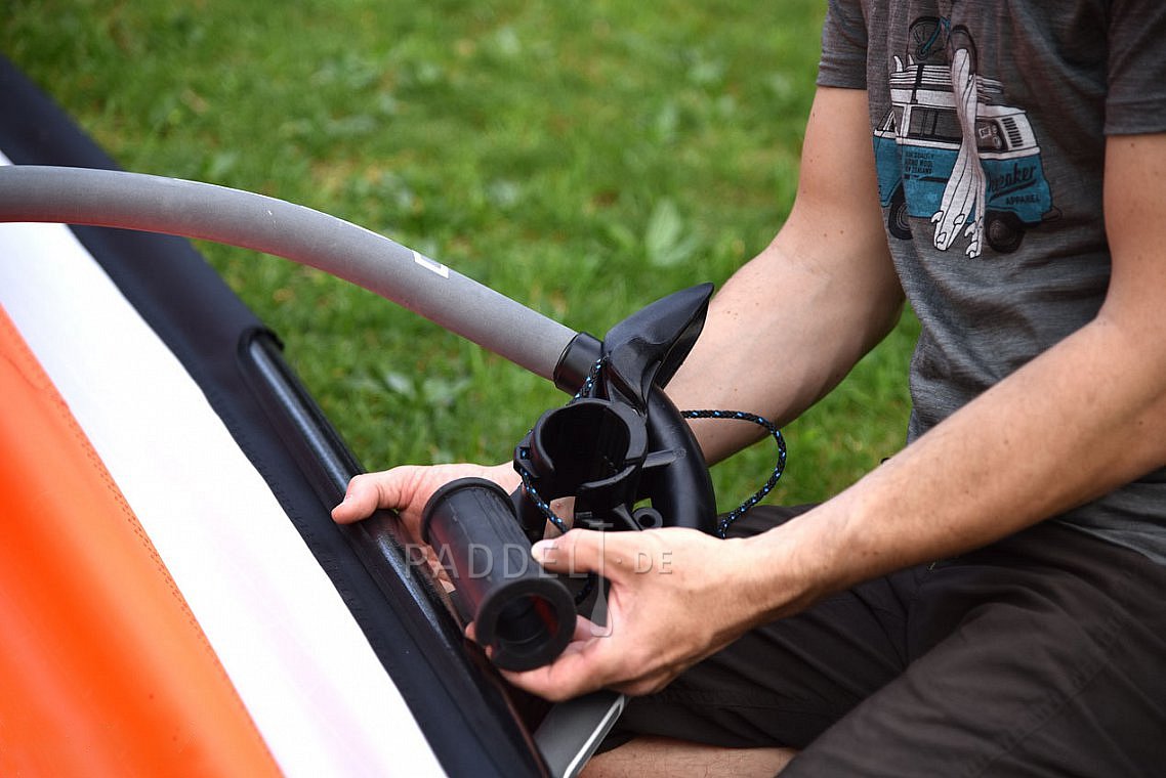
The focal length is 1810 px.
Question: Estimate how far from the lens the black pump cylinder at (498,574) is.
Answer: about 99.4 cm

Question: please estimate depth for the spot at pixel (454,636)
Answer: about 109.0 cm

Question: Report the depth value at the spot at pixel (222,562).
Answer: about 114.5 cm

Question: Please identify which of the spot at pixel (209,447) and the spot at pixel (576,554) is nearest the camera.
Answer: the spot at pixel (576,554)

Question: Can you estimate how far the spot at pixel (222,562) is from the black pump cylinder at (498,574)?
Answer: about 23.6 cm

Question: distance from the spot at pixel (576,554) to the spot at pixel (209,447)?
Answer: about 34.8 cm

